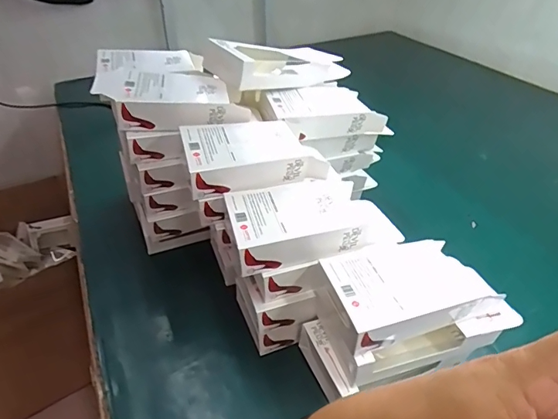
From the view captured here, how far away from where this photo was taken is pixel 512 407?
20.7 cm

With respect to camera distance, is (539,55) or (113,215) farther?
(539,55)

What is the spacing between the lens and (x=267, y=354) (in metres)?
0.53

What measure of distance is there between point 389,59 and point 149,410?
1.31 meters

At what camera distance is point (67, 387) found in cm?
128.3

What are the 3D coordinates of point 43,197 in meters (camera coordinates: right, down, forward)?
(-0.740, -0.038, 1.403)

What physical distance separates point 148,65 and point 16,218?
1020 mm

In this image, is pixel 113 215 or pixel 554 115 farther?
pixel 554 115

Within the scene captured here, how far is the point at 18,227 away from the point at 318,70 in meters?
1.20

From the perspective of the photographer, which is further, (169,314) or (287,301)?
(169,314)

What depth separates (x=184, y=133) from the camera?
1.755ft

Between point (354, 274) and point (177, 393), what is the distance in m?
0.23

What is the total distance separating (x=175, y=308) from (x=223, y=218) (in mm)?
404

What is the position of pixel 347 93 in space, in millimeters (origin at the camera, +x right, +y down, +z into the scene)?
(107, -182, 700)

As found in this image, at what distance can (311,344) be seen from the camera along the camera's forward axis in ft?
1.61

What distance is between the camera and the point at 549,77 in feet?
4.21

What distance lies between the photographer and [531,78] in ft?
4.39

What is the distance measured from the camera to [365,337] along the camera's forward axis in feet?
1.34

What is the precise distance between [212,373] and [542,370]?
1.213ft

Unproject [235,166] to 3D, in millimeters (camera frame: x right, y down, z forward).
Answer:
(-48, -47, 491)

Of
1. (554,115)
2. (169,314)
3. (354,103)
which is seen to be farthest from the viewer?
(554,115)

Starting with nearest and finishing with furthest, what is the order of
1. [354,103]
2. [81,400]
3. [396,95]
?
[354,103]
[81,400]
[396,95]

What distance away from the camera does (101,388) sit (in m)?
0.49
